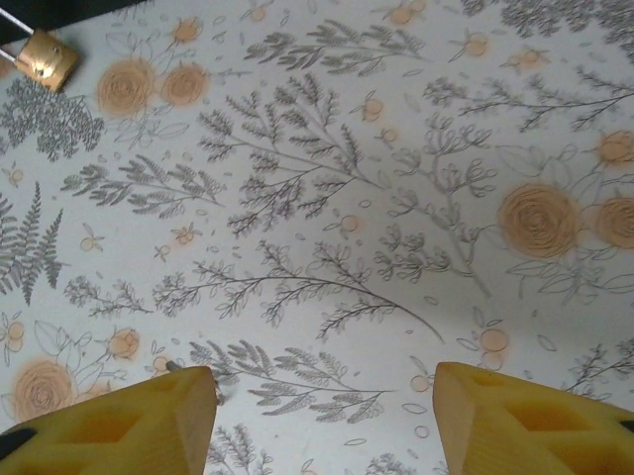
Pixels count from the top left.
est. distance the surface at (453,268) to the surface at (516,59) (mm) ... 123
distance the surface at (229,186) to the surface at (275,120) (mm) ... 48
camera range to the surface at (108,380) (mm) ... 217
